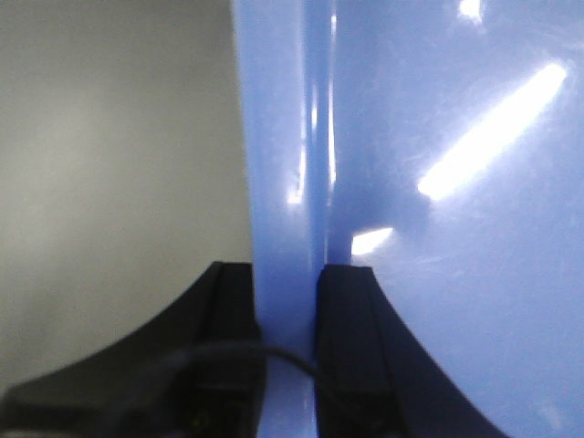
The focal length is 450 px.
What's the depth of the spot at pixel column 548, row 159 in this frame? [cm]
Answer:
13.6 cm
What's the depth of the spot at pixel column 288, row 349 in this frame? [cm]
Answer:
9.4 cm
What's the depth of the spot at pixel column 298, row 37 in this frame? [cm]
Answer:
8.5 cm
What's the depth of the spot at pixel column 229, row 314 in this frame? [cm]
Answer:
8.9 cm
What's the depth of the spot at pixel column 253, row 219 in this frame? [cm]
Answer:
9.3 cm
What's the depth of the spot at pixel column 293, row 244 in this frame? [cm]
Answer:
9.4 cm
